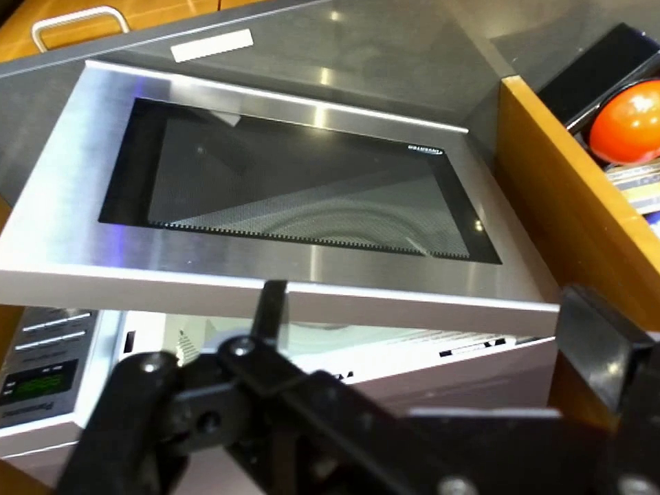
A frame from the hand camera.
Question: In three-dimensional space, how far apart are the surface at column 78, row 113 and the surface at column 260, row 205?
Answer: ~16.3 centimetres

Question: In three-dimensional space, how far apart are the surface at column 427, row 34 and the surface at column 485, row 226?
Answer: ~20.3 centimetres

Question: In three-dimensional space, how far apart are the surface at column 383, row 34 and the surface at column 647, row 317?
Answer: ~33.5 centimetres

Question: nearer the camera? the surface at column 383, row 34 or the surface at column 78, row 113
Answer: The surface at column 78, row 113

